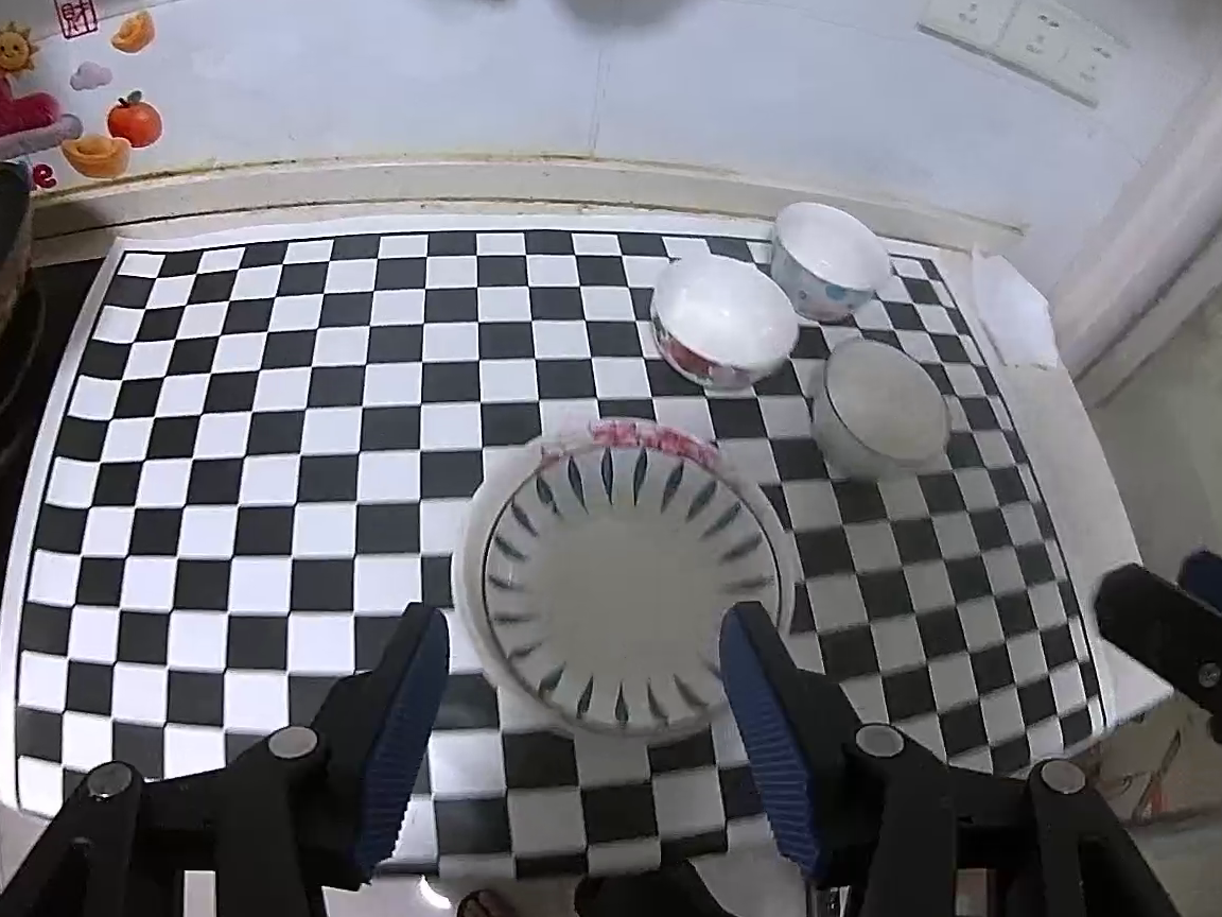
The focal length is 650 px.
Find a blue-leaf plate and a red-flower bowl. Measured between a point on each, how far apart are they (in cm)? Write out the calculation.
Blue-leaf plate: at (630, 585), depth ≈ 40.2 cm
Red-flower bowl: at (722, 334), depth ≈ 47.7 cm
Offset across the image ≈ 18.7 cm
Depth offset = 47.7 - 40.2 = 7.5 cm
Distance = sqrt(offset across the image^2 + depth offset^2) = sqrt(18.7^2 + 7.5^2) = 20.1 cm
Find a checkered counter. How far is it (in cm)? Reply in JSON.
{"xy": [257, 415], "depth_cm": 44.8}
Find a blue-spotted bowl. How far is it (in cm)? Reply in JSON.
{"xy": [828, 257], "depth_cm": 53.8}
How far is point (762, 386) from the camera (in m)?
0.520
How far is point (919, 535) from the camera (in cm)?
46.7
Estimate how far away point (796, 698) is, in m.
0.080
